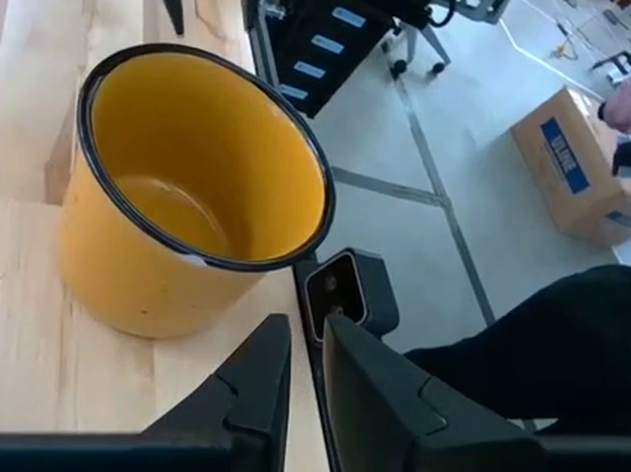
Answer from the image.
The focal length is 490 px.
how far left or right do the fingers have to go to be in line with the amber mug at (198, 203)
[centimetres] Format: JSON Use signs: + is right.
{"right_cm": -5.2}

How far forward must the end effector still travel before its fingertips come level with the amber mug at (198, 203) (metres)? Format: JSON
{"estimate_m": 0.176}

